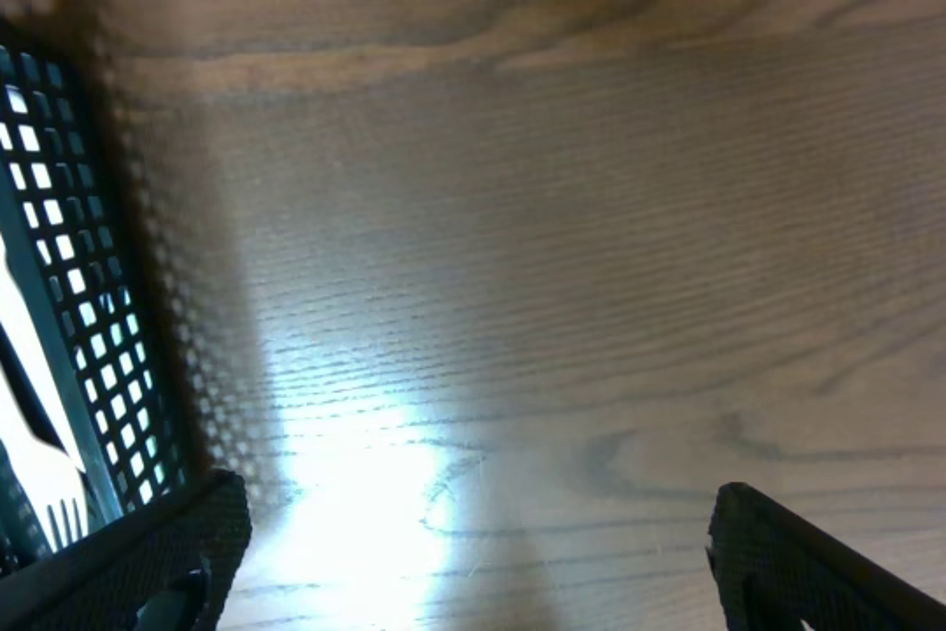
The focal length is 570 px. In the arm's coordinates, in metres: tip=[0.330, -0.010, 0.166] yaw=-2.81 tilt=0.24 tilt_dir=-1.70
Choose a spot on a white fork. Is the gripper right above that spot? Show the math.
White fork: pixel (46, 472)
Spot straight below the gripper: (434, 308)
Gap right in the picture ≈ -0.179 m
Gap up in the picture ≈ -0.074 m
Picture right, in the arm's axes = (cos(yaw), sin(yaw)) = (cos(-2.81), sin(-2.81)) = (-0.946, -0.326)
Picture up, in the arm's axes = (-sin(yaw), cos(yaw)) = (0.326, -0.946)
Move = gap right × picture right + gap up × picture up = -0.179 × (-0.946, -0.326) + (-0.074) × (0.326, -0.946) = (0.145, 0.128) m
Goal = tip + move = (0.330, -0.010) + (0.145, 0.128) = (0.475, 0.118) m
Distance to move = √(0.145² + 0.128²) = 0.193 m
Lined up (within 0.02 m)? 0.193 ≥ 0.02, so no
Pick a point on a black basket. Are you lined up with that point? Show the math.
Black basket: pixel (2, 97)
Spot straight below the gripper: (434, 308)
Gap right in the picture ≈ -0.135 m
Gap up in the picture ≈ 0.081 m
Picture right, in the arm's axes = (cos(yaw), sin(yaw)) = (cos(-2.81), sin(-2.81)) = (-0.946, -0.326)
Picture up, in the arm's axes = (-sin(yaw), cos(yaw)) = (0.326, -0.946)
Move = gap right × picture right + gap up × picture up = -0.135 × (-0.946, -0.326) + 0.081 × (0.326, -0.946) = (0.154, -0.033) m
Goal = tip + move = (0.330, -0.010) + (0.154, -0.033) = (0.484, -0.043) m
Distance to move = √(0.154² + (-0.033)²) = 0.157 m
Lined up (within 0.02 m)? 0.157 ≥ 0.02, so no
